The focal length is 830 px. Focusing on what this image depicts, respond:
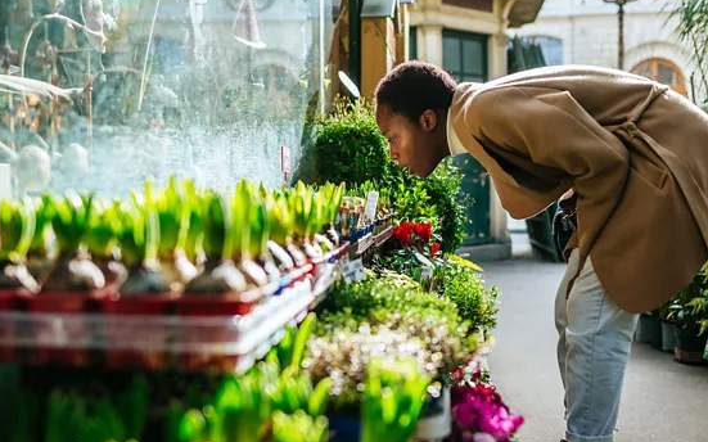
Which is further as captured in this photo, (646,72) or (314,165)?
(646,72)

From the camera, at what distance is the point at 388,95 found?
10.7ft

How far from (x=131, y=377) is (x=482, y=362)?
92.1 inches

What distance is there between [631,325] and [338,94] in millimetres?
3991

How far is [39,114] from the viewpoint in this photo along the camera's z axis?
7.47ft

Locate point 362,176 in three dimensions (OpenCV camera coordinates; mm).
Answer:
(56, -281, 5283)

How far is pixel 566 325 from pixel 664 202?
71cm

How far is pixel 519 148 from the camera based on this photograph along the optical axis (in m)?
2.86

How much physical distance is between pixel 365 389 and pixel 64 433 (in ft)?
2.27

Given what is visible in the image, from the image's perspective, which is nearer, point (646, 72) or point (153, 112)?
point (153, 112)

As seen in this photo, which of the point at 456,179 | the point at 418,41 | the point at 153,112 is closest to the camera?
the point at 153,112

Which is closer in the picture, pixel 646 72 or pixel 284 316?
pixel 284 316

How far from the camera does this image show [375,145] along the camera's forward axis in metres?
5.33

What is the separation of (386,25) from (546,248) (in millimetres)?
6569

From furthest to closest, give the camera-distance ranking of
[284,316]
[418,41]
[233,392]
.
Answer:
[418,41] > [284,316] > [233,392]

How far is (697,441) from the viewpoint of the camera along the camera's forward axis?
13.8ft

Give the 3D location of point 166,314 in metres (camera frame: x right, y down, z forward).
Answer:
(-0.34, 0.17, 1.51)

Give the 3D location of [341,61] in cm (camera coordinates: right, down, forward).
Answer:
(-11, -136, 713)

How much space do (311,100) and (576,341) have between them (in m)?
3.17

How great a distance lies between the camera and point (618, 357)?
9.67ft

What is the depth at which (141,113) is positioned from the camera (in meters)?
2.93

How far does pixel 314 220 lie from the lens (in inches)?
92.3

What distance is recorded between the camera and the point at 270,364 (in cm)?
188
